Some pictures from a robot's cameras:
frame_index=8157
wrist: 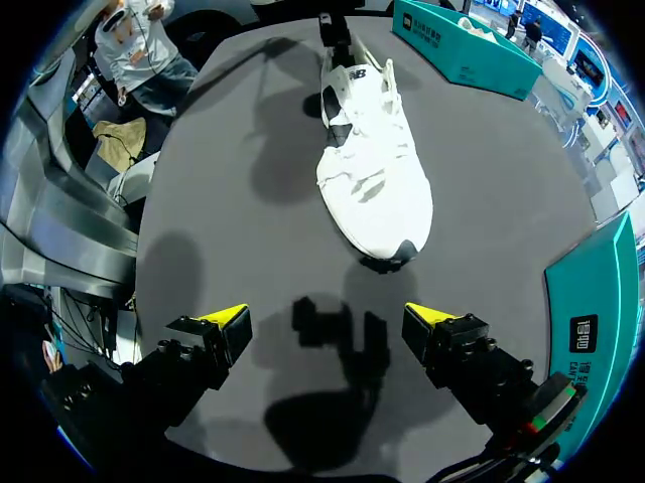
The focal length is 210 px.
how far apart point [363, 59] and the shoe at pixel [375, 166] It comes to 142mm.
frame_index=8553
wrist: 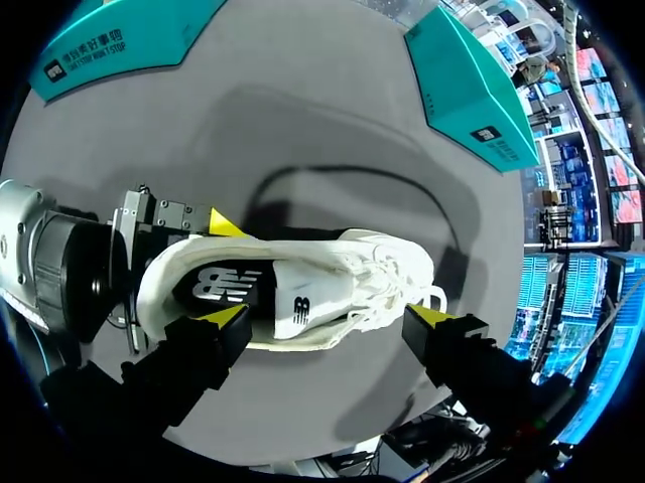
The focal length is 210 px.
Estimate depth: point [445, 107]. It's roughly 276mm from the lens.
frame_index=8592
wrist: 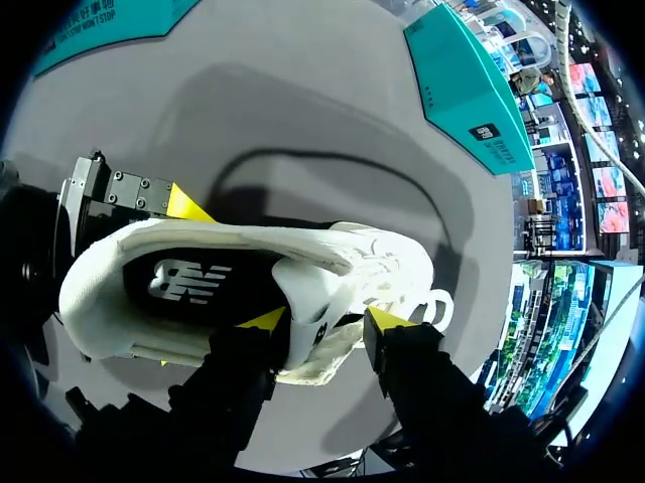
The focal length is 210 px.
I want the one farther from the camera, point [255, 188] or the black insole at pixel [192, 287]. point [255, 188]
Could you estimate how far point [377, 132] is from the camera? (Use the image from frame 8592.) Close to 245mm.
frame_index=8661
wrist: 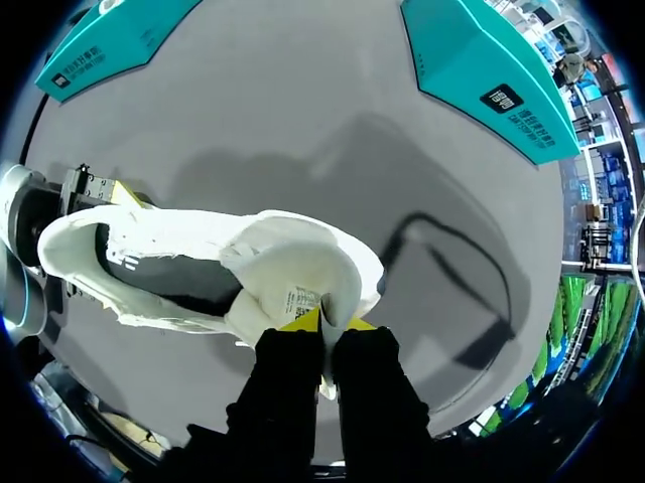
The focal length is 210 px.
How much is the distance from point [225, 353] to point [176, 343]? ~61mm
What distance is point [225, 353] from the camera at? Depth: 181mm.
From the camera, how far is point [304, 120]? Around 200mm.
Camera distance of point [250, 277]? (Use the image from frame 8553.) 168mm or so.
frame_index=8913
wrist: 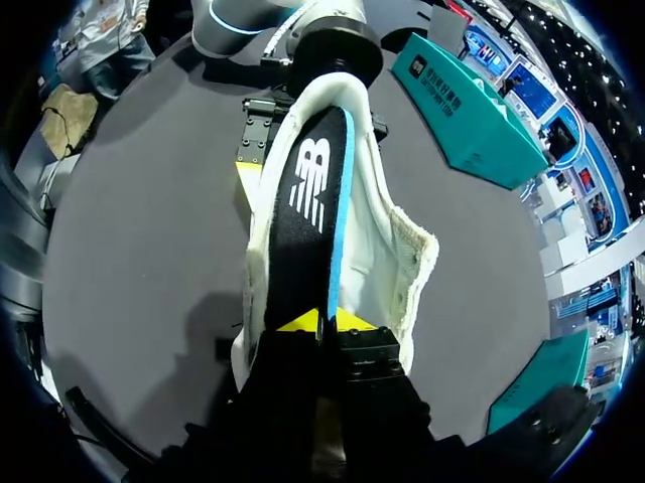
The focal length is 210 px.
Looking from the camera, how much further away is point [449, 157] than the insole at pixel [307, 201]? 197mm farther.
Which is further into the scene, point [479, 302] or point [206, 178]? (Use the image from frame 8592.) Farther: point [479, 302]
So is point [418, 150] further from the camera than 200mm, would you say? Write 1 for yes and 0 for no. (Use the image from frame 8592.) 1
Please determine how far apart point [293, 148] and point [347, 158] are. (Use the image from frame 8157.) roughly 124mm
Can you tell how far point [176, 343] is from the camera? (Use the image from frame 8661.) It's roughly 170mm from the lens.
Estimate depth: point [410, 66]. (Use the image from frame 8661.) 227mm, roughly.
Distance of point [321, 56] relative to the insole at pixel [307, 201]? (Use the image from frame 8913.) About 110mm.
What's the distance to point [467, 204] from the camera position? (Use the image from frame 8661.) Point [467, 204] sits about 237mm away.
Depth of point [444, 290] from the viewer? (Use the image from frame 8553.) Roughly 324mm.
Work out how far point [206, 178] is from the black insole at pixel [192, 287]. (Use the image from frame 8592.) About 92mm.
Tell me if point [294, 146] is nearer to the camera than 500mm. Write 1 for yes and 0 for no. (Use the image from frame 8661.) 1
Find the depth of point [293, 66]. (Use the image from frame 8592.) Its depth is about 193mm.
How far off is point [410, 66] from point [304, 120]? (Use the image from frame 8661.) Estimated: 196mm.
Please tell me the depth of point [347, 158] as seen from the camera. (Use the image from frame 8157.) 178mm or so.
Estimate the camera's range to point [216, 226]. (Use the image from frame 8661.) Somewhere near 169mm.
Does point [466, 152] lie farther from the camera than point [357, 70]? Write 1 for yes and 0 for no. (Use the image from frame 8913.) 1
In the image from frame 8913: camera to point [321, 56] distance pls 116mm.
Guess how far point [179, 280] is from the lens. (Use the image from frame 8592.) Close to 113mm.
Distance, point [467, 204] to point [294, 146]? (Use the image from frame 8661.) Estimated: 225mm.
